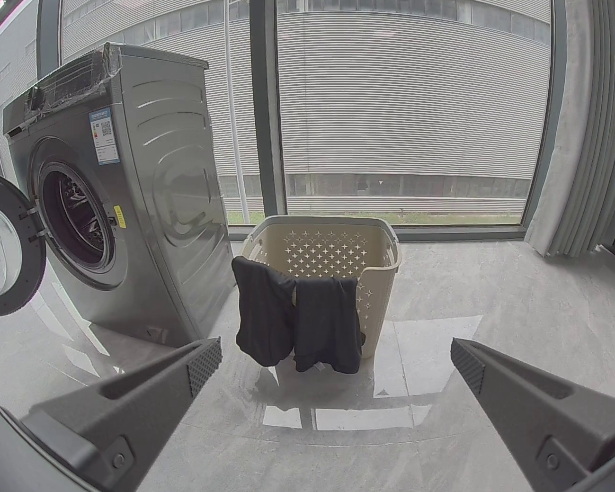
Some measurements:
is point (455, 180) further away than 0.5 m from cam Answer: yes
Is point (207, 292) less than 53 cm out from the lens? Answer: no
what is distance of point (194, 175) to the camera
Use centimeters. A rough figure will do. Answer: around 67 cm
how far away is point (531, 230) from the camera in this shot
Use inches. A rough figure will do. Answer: around 39 in
